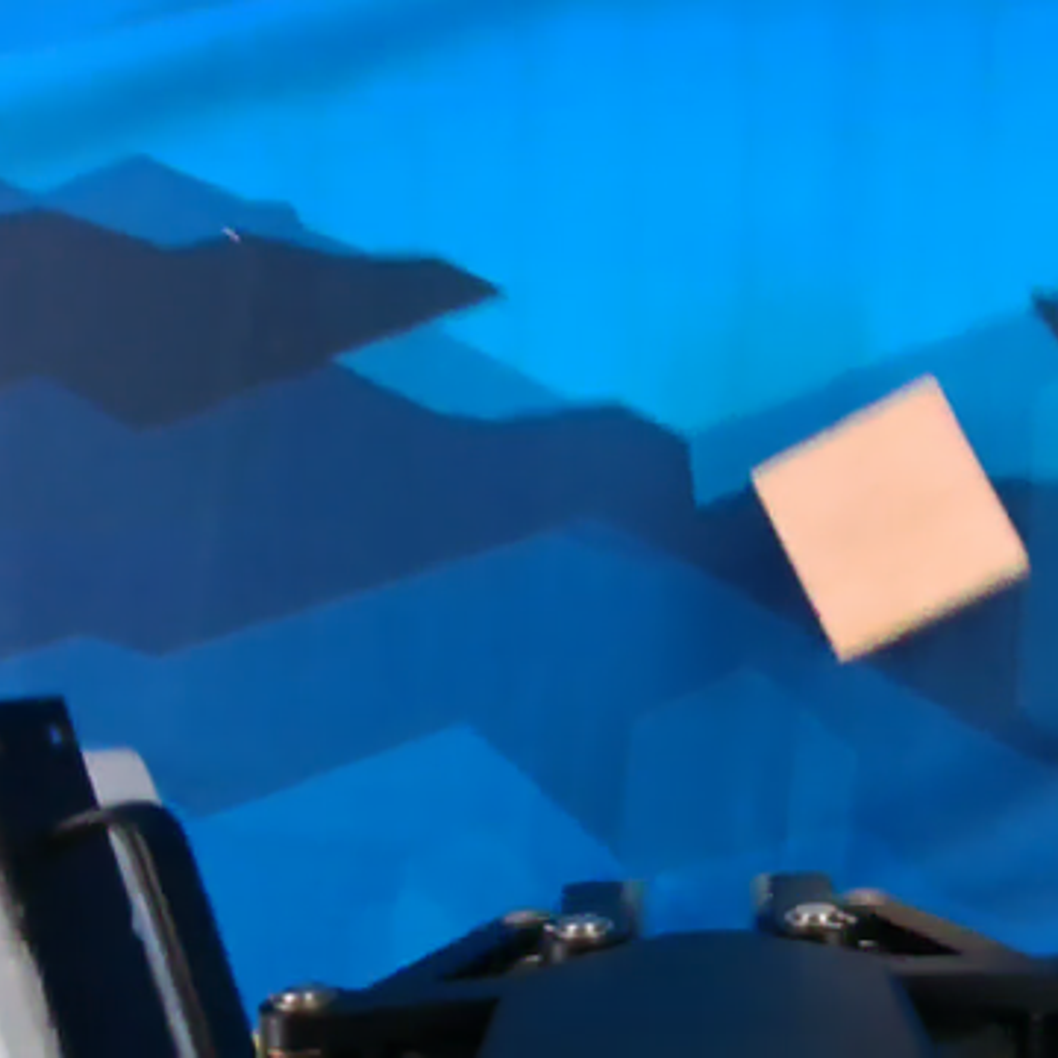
The cube is approximately 6.0 cm in width.
